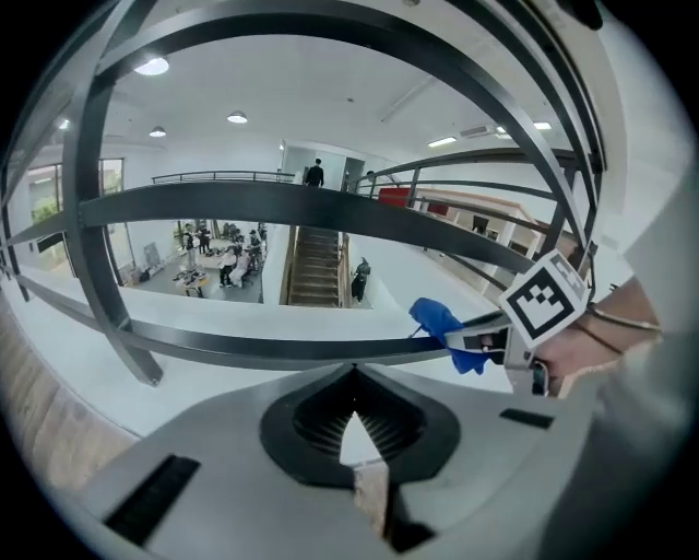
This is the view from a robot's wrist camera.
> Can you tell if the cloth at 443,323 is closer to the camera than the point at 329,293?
Yes.
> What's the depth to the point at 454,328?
~0.8 feet.
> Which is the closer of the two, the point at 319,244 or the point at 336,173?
The point at 319,244.
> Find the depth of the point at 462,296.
~2.9 feet.
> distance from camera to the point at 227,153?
~13.5 feet.
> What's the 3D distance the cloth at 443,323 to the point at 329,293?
~13.0 feet.
